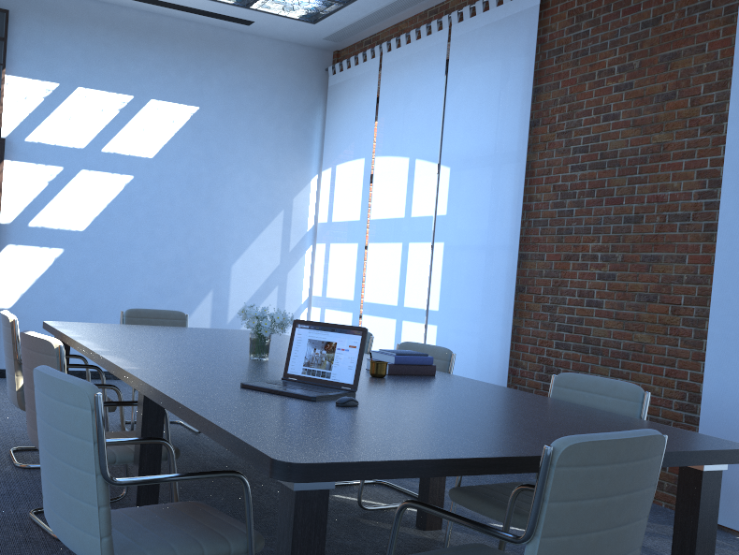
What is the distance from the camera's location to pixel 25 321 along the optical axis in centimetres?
844

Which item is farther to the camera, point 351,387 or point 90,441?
point 351,387

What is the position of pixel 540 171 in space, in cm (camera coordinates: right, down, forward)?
(133, -82, 660)

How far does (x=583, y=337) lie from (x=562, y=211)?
0.97 m

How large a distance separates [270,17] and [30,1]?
8.02 ft

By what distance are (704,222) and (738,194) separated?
0.32 m

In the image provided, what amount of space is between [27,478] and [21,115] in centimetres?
494

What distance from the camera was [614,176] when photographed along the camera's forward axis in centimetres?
591

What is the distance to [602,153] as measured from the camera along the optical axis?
6.02 metres

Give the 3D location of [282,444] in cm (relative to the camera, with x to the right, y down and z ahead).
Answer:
(-24, 46, 227)

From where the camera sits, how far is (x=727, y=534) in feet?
15.7

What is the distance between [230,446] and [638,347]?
3.92 m

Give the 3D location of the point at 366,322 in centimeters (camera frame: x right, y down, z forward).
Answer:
(-4, 47, 871)

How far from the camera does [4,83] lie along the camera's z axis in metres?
8.22

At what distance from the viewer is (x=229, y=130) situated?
372 inches

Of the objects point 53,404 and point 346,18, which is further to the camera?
point 346,18

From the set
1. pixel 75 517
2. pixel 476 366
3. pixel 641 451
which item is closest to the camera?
pixel 641 451

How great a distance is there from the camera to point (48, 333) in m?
8.55

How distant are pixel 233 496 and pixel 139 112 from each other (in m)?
5.54

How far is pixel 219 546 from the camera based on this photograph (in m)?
2.63

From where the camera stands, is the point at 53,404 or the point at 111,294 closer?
the point at 53,404

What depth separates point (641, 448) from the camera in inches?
90.5

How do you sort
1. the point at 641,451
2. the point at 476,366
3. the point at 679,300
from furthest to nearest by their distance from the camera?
1. the point at 476,366
2. the point at 679,300
3. the point at 641,451
